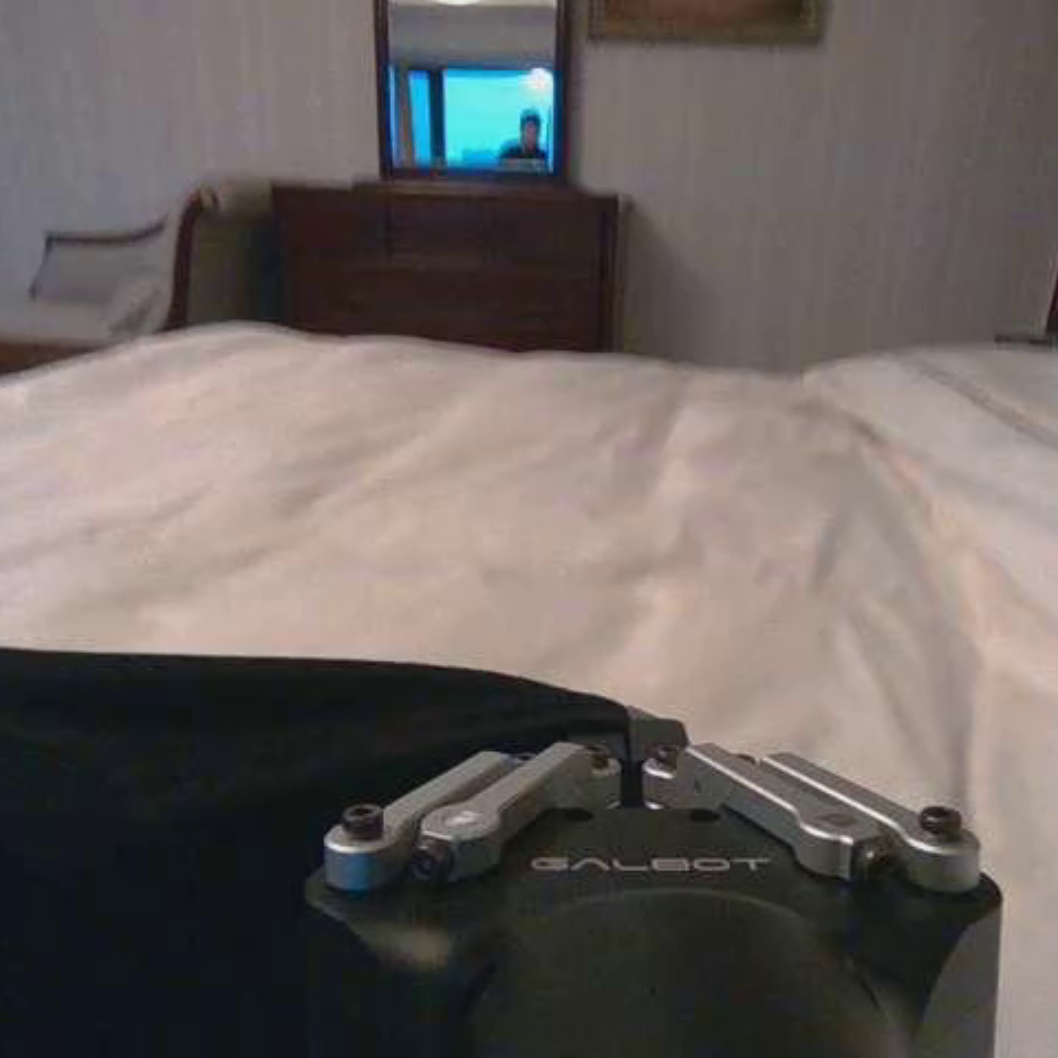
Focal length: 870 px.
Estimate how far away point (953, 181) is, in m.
3.00
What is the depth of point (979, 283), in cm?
310.2
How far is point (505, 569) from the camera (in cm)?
60.0
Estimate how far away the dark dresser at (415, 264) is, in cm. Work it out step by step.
True size ≈ 113.4 cm
Edges: (281, 261), (616, 270)
Apparent size = √((616 - 281)² + (270 - 261)²) = 335 px
Depth = focal length × true size / apparent size = 870 × 113.4 / 335 = 294.5 cm
